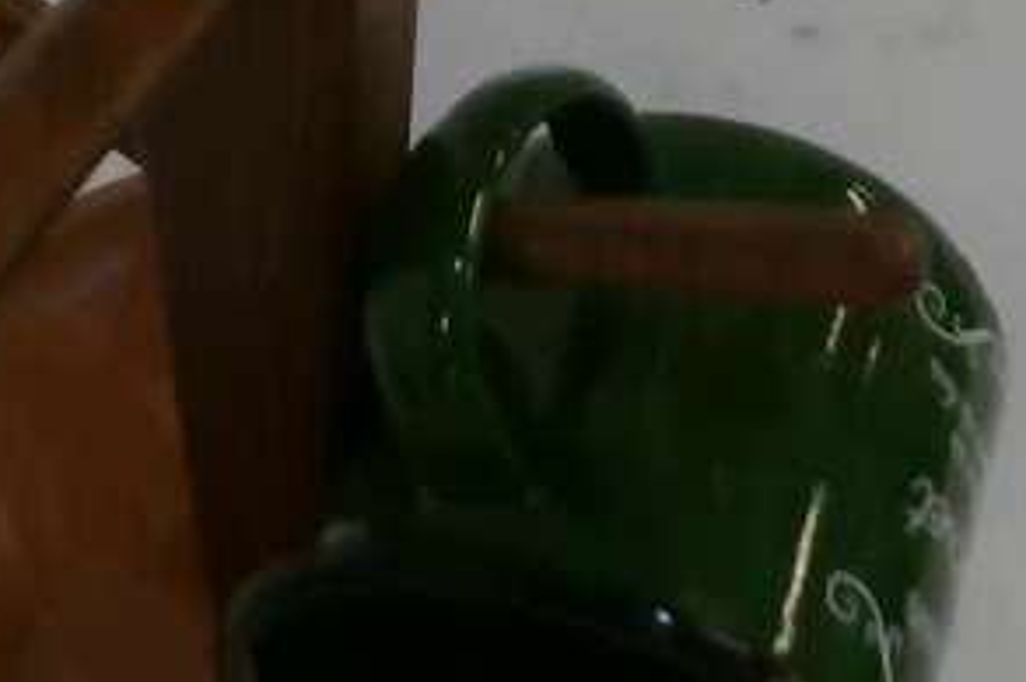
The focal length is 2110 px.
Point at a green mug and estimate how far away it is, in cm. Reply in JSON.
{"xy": [625, 589], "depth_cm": 22.7}
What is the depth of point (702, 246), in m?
0.206
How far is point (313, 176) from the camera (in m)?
0.208
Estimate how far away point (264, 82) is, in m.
0.194
